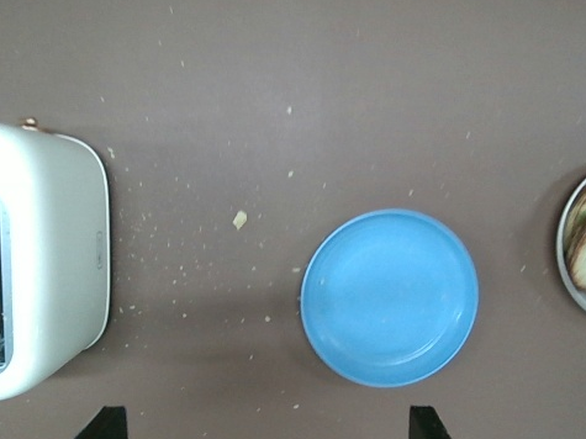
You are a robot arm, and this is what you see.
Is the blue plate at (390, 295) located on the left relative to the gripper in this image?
no
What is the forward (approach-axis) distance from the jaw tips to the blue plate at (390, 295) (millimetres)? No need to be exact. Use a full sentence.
The along-axis distance from the fingertips to the blue plate at (390, 295) works out to 379 millimeters.
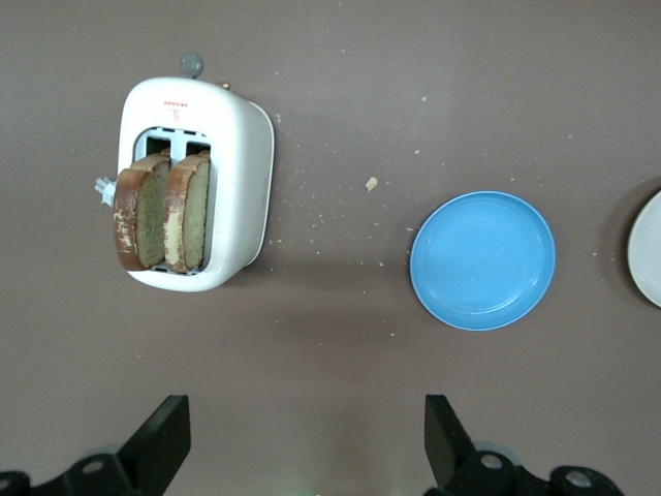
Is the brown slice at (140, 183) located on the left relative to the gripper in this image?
yes
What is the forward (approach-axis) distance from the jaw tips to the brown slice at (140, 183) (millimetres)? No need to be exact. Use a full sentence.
The along-axis distance from the fingertips to the brown slice at (140, 183) works out to 197 millimeters.
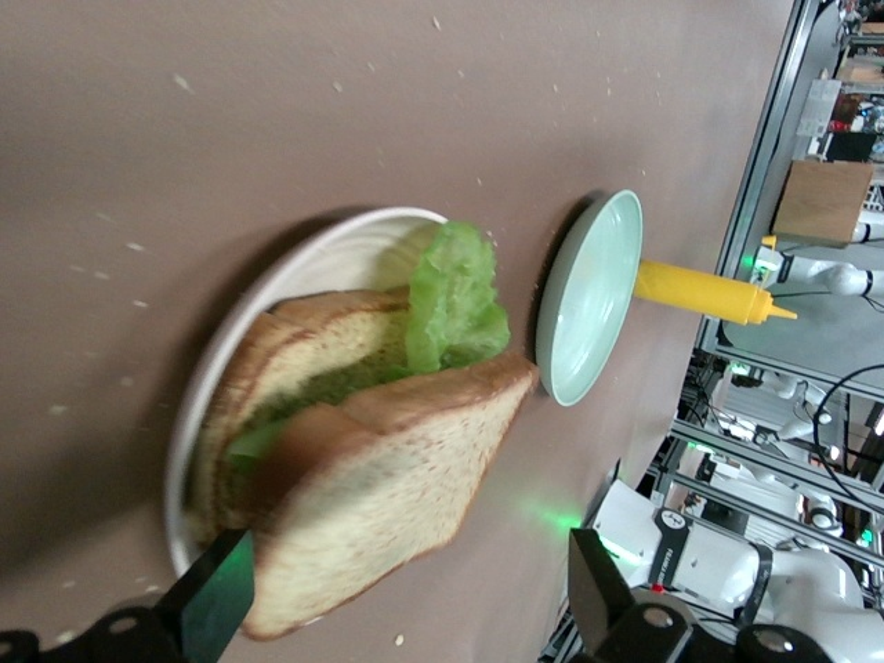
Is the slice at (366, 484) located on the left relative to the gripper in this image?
yes
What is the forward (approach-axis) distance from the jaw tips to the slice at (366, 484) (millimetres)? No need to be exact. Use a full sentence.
The along-axis distance from the fingertips to the slice at (366, 484) works out to 29 millimeters.
